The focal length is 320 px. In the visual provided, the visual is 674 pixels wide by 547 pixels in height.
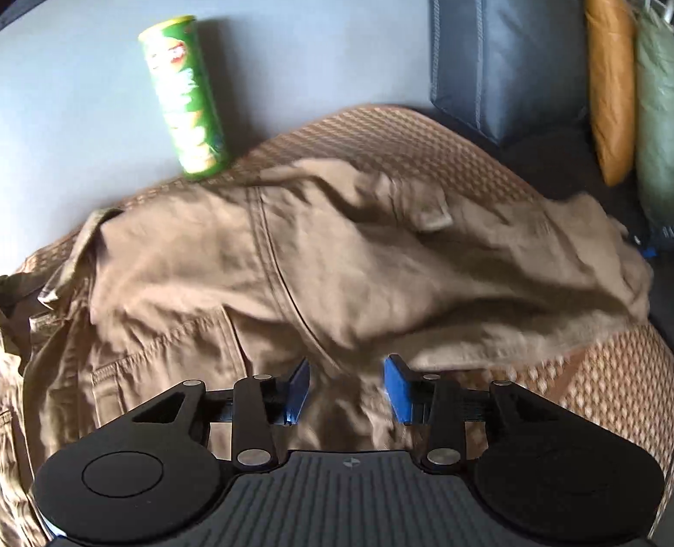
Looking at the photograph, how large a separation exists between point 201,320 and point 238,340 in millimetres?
34

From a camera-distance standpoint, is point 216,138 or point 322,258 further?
point 216,138

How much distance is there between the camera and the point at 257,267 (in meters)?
0.224

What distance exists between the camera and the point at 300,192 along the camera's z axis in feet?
0.824

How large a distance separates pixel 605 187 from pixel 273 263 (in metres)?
0.554

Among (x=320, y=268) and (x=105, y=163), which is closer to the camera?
(x=320, y=268)

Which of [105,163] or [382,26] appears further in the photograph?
[382,26]

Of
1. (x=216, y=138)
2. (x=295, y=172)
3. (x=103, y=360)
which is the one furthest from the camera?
(x=216, y=138)

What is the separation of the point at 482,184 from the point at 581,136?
1.125 feet

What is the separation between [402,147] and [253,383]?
39.3cm

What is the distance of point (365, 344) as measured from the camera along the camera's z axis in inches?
8.07

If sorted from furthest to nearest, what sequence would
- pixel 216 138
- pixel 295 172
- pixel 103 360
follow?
pixel 216 138, pixel 295 172, pixel 103 360

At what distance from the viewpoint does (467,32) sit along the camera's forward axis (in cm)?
35.9

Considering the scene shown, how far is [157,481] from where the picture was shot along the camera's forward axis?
4.6 cm

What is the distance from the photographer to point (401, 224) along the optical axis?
0.251 meters

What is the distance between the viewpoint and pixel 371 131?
0.437 m

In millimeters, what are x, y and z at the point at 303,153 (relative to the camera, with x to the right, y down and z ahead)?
(-44, -158, 402)

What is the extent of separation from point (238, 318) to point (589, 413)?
0.303m

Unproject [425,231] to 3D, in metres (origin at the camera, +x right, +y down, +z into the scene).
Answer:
(0.071, -0.034, 0.253)

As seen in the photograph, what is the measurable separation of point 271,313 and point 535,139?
1.736 feet

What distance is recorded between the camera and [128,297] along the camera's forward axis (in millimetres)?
223

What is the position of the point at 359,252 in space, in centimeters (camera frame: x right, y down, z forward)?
(1.5, -1.5, 22.6)

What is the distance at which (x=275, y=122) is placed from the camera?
43.6 centimetres
